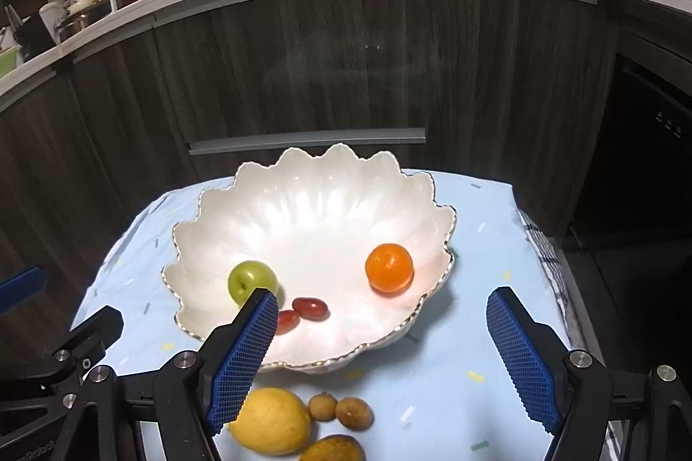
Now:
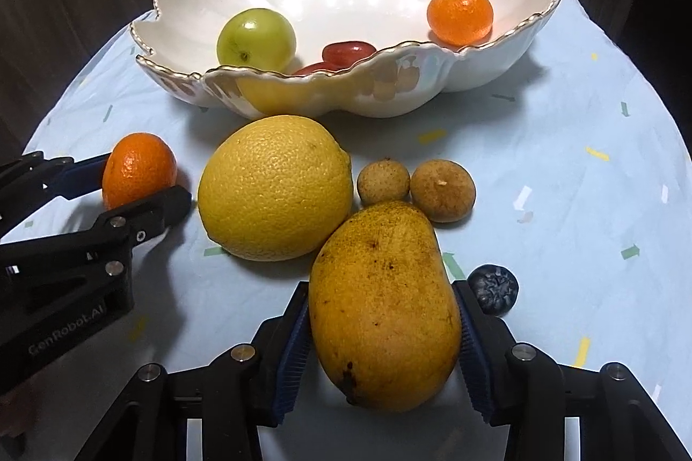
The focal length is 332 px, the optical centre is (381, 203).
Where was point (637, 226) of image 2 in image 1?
[492, 428]
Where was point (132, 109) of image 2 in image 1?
[165, 311]
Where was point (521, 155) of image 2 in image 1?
[413, 385]
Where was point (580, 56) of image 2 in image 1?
[492, 278]
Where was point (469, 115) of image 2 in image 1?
[383, 356]
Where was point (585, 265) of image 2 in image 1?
[441, 455]
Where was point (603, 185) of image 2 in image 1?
[471, 402]
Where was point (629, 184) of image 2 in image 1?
[495, 398]
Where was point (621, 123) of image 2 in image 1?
hidden
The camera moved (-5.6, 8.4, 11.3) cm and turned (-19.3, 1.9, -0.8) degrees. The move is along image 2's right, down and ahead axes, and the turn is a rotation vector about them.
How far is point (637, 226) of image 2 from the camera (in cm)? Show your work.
Same point in image 1: (492, 428)
Lens distortion: too large to triangulate
Depth by eye ≈ 13.2 cm
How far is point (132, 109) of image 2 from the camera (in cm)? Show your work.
Same point in image 1: (165, 311)
Lens distortion: too large to triangulate
Depth by eye ≈ 19.1 cm
